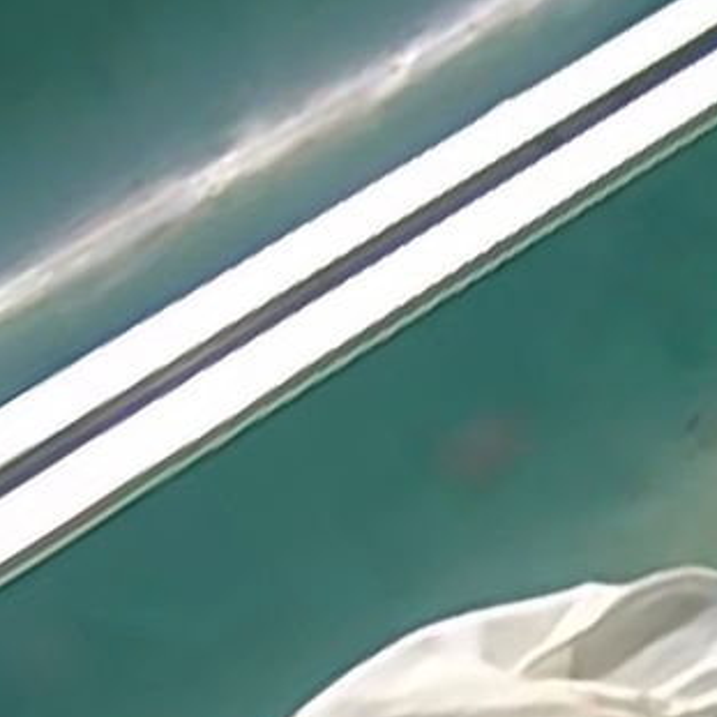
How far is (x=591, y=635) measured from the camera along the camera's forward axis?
1.296 feet

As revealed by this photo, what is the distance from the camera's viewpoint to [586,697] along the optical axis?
0.378 m

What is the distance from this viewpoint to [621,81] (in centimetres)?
51.4

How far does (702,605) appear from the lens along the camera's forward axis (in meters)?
0.404

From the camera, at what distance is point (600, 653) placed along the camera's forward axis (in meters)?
0.397

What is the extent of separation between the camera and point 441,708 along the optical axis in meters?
0.375

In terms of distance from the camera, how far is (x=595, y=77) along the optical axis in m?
0.515
